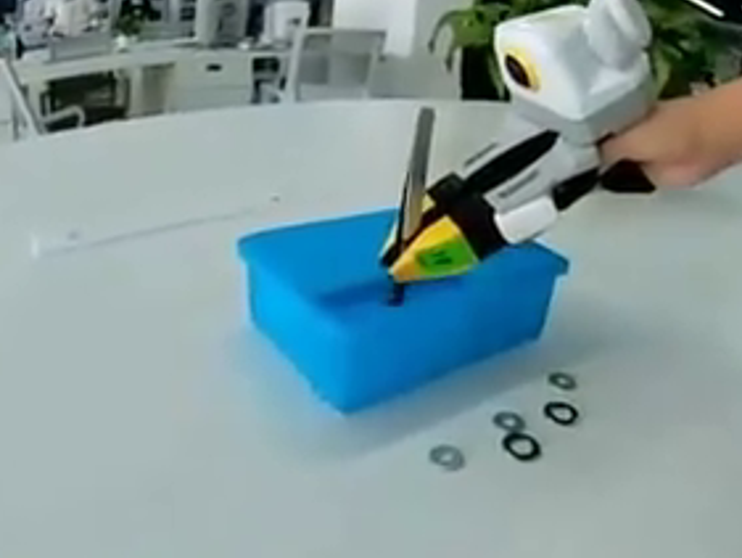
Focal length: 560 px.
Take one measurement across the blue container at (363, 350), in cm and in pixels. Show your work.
True size ≈ 17.9 cm
Edge pixels: (262, 330), (565, 271)
Size in pixels = √((565 − 262)² + (330 − 271)²) = 309 px
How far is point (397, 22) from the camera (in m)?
2.930
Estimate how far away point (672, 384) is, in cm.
32.5
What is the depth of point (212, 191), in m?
0.533
